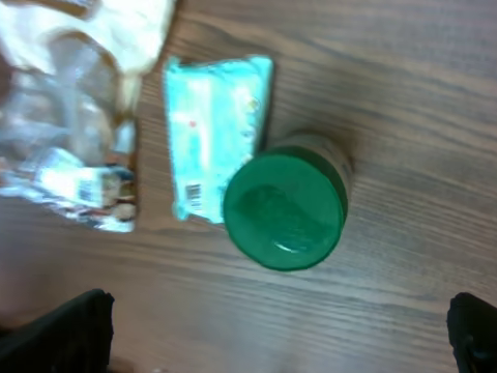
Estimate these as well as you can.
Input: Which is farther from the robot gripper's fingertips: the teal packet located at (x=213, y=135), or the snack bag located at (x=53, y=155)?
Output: The snack bag.
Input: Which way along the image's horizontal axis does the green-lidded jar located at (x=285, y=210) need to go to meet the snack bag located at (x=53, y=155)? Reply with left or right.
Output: Left.
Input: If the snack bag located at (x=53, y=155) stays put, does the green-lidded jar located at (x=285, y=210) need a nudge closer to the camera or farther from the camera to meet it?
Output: Farther.
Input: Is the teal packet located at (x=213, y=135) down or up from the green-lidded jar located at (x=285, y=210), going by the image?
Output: Up.
